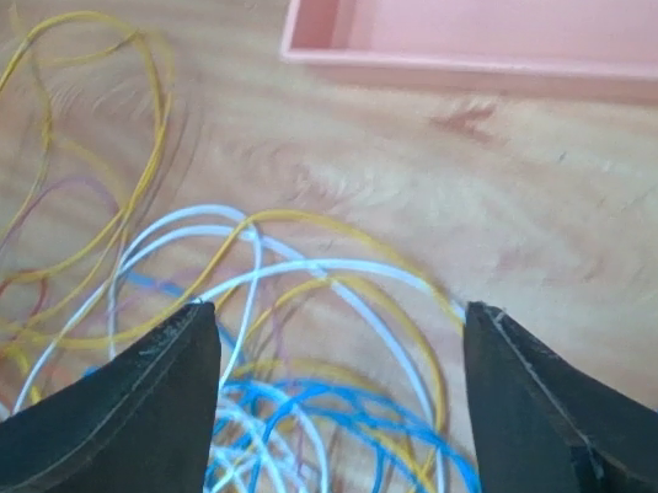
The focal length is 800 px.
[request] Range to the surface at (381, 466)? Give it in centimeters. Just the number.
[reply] 26.9
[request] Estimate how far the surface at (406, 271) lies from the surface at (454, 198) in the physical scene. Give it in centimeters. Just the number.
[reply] 3.1
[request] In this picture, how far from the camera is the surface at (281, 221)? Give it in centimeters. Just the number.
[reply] 30.7
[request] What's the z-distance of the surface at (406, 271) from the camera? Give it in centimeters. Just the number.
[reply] 28.0
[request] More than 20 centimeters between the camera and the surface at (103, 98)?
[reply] yes
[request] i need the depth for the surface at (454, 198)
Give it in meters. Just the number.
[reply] 0.278
